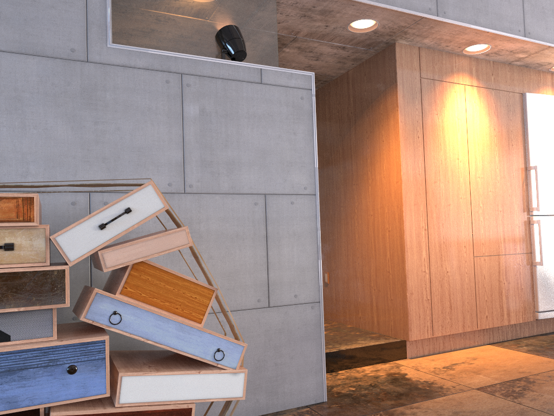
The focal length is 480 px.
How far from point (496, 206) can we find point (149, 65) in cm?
342

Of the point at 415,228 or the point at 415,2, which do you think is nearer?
the point at 415,2

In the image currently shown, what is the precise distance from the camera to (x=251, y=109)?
9.72 ft

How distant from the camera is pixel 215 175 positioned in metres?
2.83

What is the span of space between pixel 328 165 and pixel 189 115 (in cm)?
257

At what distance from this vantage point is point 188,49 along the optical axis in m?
2.91

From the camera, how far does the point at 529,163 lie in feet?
15.7

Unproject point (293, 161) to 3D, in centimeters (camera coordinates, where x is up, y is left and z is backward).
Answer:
(37, 3, -307)

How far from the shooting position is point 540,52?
451 centimetres

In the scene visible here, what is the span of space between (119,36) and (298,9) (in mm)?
1358

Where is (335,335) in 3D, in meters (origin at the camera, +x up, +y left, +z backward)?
(-1.06, -0.34, -4.36)

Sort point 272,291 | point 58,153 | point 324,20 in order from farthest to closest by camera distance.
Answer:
point 324,20 → point 272,291 → point 58,153

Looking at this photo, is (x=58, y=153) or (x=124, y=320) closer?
(x=124, y=320)

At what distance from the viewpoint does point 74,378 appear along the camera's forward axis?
1.77 m

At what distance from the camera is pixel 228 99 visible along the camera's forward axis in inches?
114

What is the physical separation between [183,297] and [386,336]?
265 centimetres

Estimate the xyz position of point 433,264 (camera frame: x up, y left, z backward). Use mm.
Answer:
(-398, -1192, -4191)

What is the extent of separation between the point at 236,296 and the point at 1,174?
1374 mm

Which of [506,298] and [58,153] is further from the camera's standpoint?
[506,298]

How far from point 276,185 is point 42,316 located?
158 centimetres

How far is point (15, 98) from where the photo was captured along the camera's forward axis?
94.0 inches

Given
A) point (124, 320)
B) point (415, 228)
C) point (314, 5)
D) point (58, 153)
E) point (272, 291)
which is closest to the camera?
point (124, 320)

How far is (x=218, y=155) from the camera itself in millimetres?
2847
